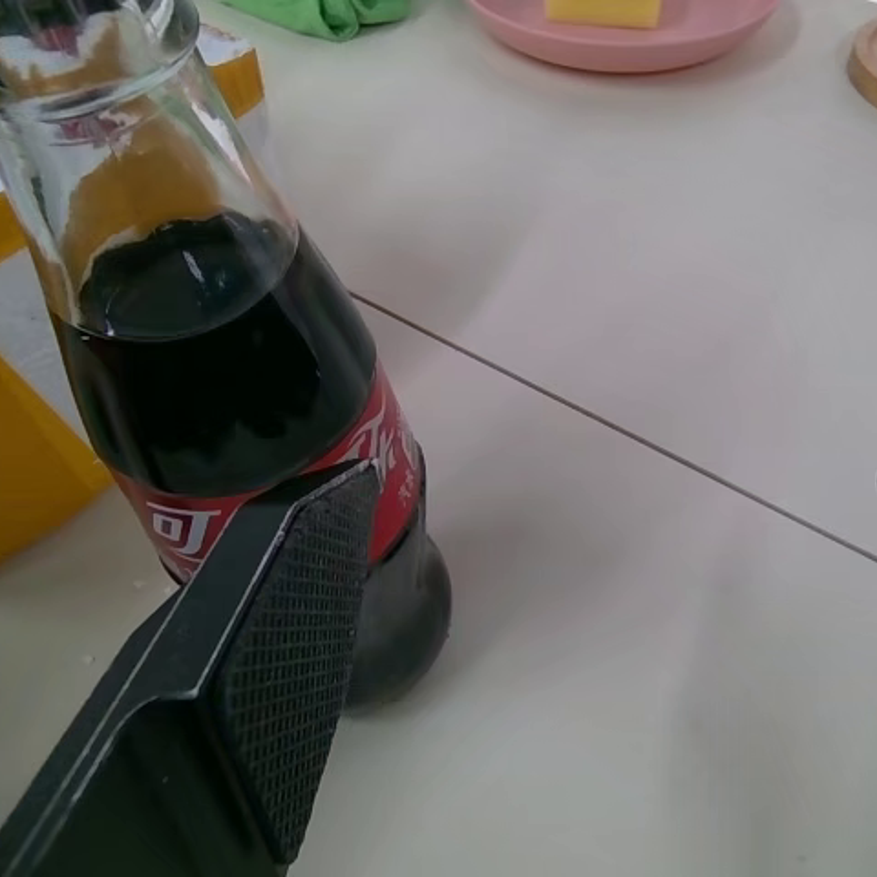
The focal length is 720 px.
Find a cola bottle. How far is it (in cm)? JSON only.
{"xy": [225, 373], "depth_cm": 10.5}
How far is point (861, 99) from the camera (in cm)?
41.0
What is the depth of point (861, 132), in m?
0.39
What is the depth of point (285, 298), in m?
0.11
